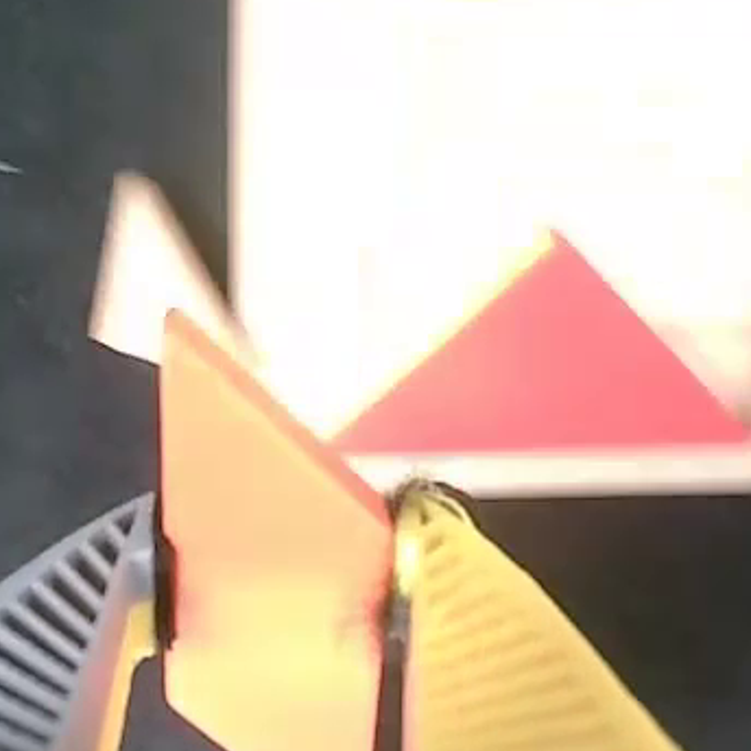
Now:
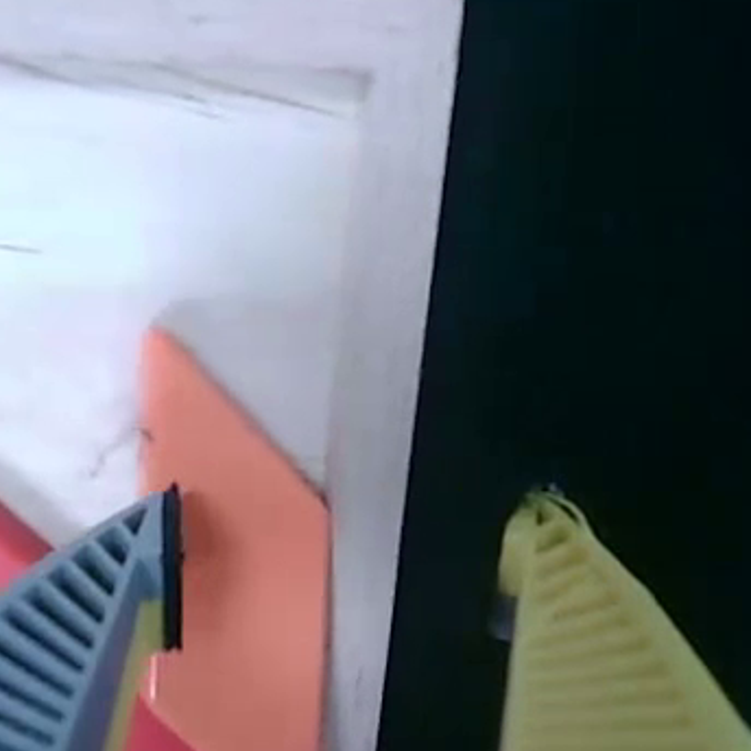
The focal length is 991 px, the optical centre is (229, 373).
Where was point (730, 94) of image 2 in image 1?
out of view
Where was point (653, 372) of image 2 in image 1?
out of view
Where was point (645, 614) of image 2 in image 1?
on the gripper
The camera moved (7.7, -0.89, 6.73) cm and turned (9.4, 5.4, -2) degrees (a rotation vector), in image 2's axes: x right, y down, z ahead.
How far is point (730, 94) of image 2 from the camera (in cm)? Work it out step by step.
In image 1: out of view, so can't triangulate
Depth by eye ~ 12.2 cm
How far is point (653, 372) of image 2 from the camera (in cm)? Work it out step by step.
In image 1: out of view, so can't triangulate
Depth by eye ~ 13.1 cm
